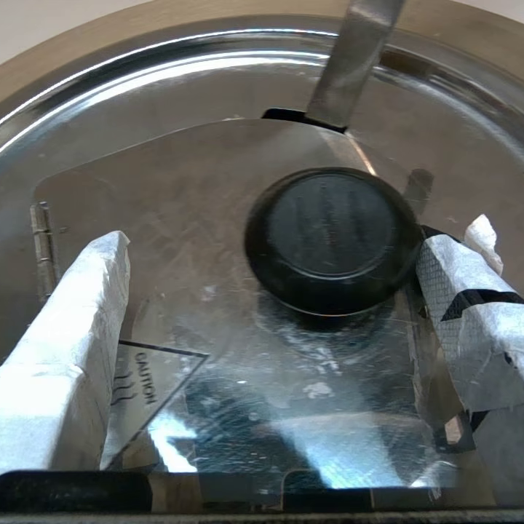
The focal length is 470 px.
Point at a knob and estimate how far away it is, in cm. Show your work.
Position in the image: (332, 236)
Edges: (270, 187), (393, 294)
Span in the image = √((393 - 270)² + (294 - 187)²) = 163 px
Physical span ≈ 3.9 cm
Distance = focal length × physical span / span in the image = 470 × 3.9 / 163 = 11.2 cm
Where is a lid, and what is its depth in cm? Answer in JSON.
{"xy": [204, 182], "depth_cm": 14.6}
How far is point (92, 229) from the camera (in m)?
0.14
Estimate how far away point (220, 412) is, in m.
0.11
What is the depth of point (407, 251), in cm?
11.0
